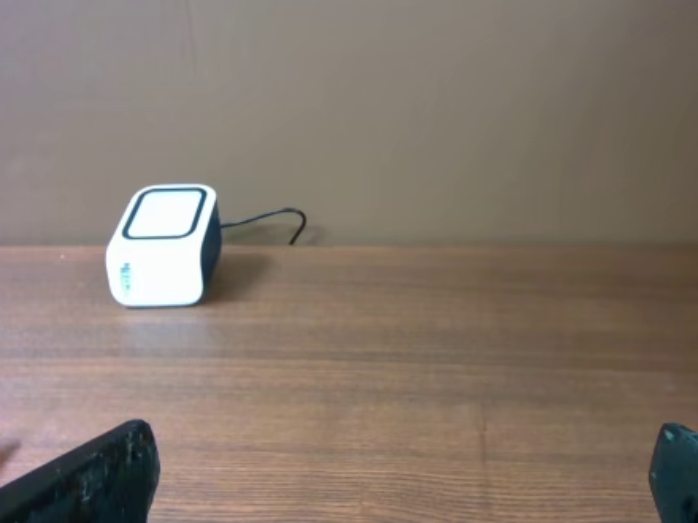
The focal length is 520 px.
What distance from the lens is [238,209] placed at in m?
0.647

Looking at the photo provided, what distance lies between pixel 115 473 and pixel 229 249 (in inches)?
22.04

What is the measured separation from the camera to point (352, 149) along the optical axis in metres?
0.598

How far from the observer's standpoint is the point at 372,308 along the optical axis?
0.493 meters

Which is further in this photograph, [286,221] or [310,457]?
[286,221]

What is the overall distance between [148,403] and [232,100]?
34.5 centimetres

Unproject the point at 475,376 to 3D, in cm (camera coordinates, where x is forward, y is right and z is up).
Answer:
(39.3, 9.9, -8.9)

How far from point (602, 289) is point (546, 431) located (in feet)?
0.740

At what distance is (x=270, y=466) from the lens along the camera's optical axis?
1.083 feet

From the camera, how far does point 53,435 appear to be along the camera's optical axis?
370 mm

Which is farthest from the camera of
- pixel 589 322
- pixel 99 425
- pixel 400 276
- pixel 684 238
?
pixel 684 238

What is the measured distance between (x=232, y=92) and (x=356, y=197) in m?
0.180

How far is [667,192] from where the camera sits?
0.574 meters

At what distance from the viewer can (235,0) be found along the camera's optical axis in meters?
0.541

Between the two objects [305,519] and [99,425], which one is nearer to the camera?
[305,519]

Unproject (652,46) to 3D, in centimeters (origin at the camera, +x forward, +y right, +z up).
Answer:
(50.9, 32.2, 22.8)

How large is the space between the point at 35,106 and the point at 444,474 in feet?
1.959

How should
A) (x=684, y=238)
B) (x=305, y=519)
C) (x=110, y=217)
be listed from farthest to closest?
(x=110, y=217) → (x=684, y=238) → (x=305, y=519)

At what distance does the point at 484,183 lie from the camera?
59.6cm

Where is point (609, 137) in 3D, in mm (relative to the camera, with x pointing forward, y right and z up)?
(554, 297, 142)

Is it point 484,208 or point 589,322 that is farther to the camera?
point 484,208

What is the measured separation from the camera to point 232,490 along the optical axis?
0.315 metres

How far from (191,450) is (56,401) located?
0.127 metres
